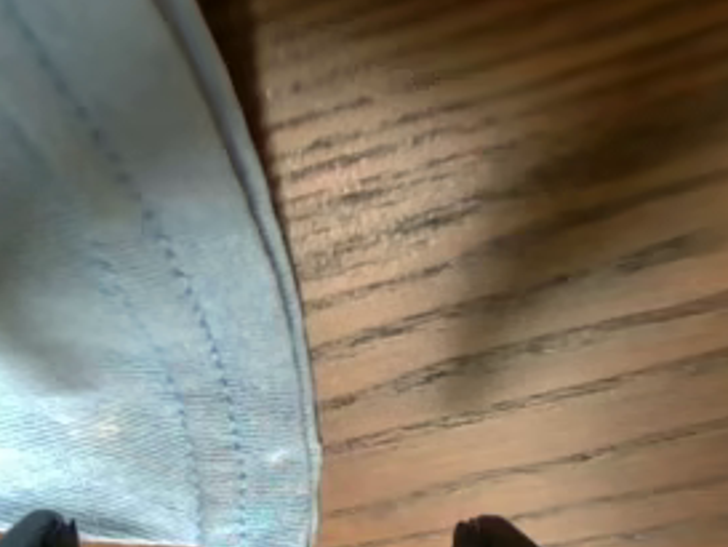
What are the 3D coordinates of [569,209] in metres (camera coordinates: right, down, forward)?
(0.020, -0.006, 0.089)

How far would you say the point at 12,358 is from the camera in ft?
0.31

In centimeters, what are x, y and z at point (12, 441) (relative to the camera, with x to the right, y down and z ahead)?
(-4.5, 2.1, 10.6)

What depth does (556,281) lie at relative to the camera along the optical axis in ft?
0.31

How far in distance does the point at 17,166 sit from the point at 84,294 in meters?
0.02

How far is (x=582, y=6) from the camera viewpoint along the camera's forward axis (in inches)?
2.97

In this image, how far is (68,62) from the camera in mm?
71

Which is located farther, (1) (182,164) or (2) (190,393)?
(2) (190,393)

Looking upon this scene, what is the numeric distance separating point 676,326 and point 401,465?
3.8 cm

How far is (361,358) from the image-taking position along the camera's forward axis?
0.336 feet

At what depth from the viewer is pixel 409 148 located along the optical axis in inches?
3.32

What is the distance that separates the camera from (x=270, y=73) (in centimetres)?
7.9

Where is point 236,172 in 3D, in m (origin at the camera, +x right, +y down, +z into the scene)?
(-0.012, -0.010, 0.082)

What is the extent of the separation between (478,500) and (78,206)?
6.7cm

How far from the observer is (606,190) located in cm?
8.7

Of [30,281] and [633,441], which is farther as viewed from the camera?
[633,441]

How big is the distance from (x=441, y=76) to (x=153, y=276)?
3.5 centimetres

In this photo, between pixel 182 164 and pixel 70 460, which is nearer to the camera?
pixel 182 164

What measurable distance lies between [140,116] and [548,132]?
0.04 meters

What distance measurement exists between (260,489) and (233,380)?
0.074 ft

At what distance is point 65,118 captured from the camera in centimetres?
7.5
